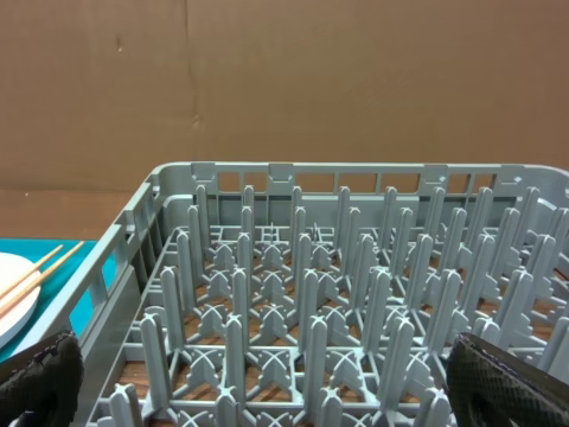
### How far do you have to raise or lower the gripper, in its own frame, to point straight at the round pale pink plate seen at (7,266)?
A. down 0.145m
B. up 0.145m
A

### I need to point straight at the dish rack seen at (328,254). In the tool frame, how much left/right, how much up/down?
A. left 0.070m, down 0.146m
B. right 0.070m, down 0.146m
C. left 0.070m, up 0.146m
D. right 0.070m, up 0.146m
B

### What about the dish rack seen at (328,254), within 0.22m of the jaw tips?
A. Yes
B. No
B

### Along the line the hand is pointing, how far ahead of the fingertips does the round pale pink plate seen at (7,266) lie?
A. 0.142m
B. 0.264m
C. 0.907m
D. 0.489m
B

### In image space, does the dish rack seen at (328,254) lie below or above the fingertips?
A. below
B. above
B

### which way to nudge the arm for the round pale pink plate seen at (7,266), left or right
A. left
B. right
A

